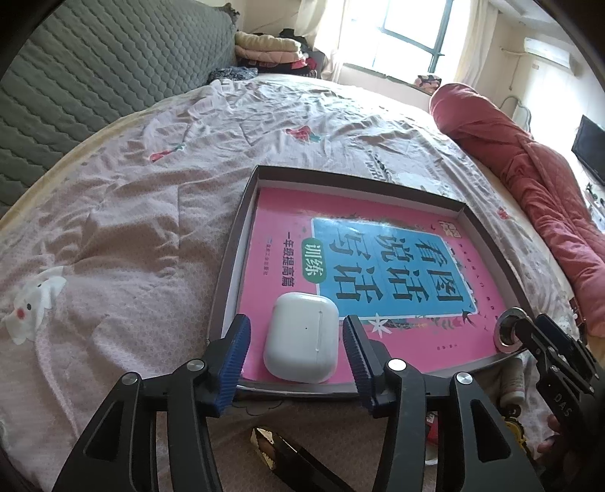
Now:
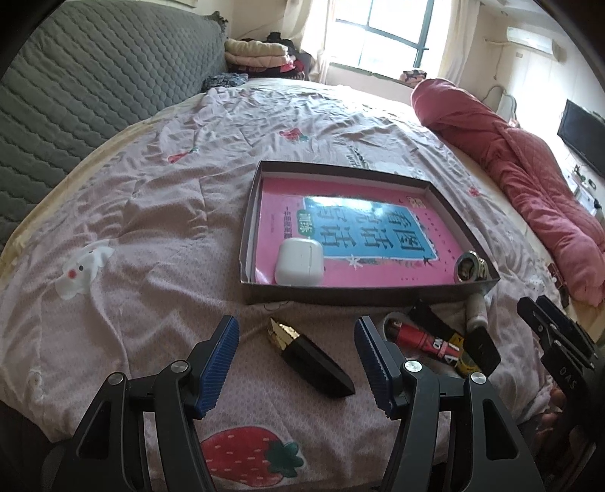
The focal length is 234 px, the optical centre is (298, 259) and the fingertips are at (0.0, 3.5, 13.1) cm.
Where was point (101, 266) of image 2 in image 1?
[48, 307]
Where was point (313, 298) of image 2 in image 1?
[319, 398]
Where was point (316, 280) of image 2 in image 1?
[327, 370]
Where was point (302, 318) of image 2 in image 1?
[300, 424]
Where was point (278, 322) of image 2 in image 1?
[265, 431]
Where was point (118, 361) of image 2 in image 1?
[70, 437]
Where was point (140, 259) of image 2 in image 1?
[88, 305]
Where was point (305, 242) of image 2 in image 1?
[313, 303]
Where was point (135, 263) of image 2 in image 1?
[82, 310]
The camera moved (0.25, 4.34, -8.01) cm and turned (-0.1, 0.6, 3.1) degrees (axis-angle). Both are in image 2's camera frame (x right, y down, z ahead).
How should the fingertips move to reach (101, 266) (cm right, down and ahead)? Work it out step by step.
Same point in image 1: (48, 307)
Lens distortion: too large to triangulate
Estimated depth ≈ 18.2 cm
Right of the camera ≈ -21.0 cm
Down from the camera ≈ 0.8 cm
From the fingertips = (right, down, depth) - fingertips = (-21.0, 0.8, 18.2) - (0.0, 3.5, 13.1) = (-21.0, -2.7, 5.1) cm
Would the fingertips close on that exact spot? no
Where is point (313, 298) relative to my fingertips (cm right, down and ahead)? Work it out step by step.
Same point in image 1: (319, 398)
Lens distortion: too large to triangulate
Estimated depth ≈ 19.1 cm
Right of the camera = (x - centre x) * depth / focal length = (313 - 298) * 19.1 / 234 = 1.2 cm
Down from the camera = (y - centre y) * depth / focal length = (298 - 259) * 19.1 / 234 = 3.2 cm
From the fingertips = (right, down, depth) - fingertips = (1.2, 3.2, 19.1) - (0.0, 3.5, 13.1) = (1.2, -0.3, 6.0) cm
Would the fingertips close on that exact spot? no
